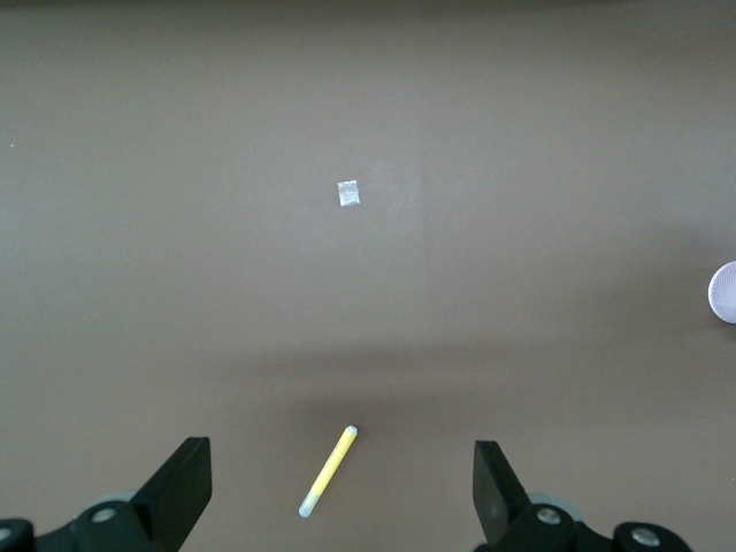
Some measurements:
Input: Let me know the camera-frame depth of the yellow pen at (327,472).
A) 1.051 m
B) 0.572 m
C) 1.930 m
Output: B) 0.572 m
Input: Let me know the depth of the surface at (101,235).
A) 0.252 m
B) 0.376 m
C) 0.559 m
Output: C) 0.559 m
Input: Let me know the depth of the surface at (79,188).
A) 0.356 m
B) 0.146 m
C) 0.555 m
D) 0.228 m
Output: C) 0.555 m
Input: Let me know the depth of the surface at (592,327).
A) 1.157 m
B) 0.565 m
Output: B) 0.565 m
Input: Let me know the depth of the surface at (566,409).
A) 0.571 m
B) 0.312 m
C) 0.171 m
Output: A) 0.571 m
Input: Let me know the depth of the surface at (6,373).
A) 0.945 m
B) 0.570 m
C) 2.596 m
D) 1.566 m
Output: B) 0.570 m
